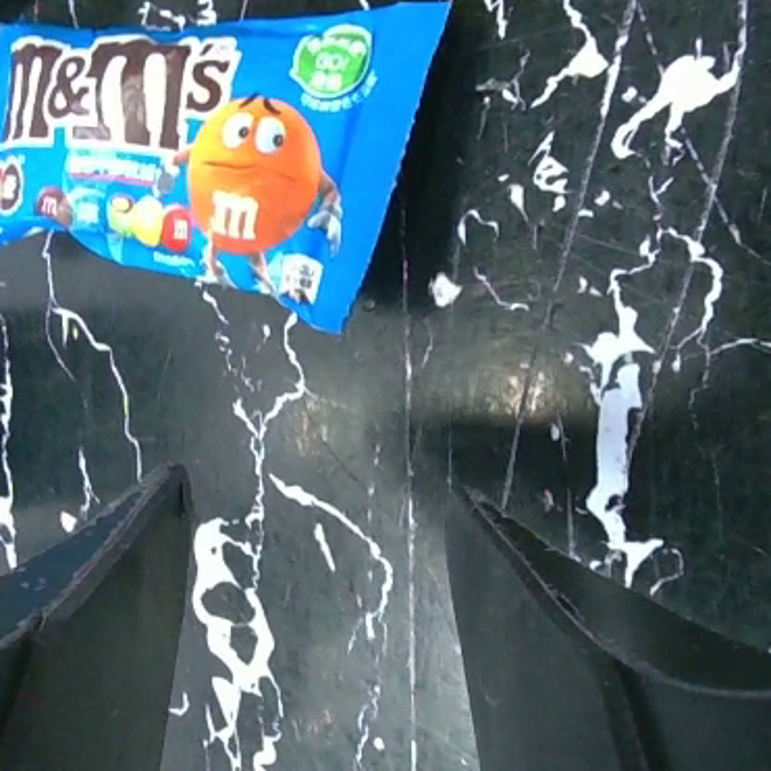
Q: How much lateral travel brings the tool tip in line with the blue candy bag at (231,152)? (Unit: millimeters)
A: Left 16 millimetres.
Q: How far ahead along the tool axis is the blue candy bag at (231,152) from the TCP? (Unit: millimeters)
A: 65 millimetres.
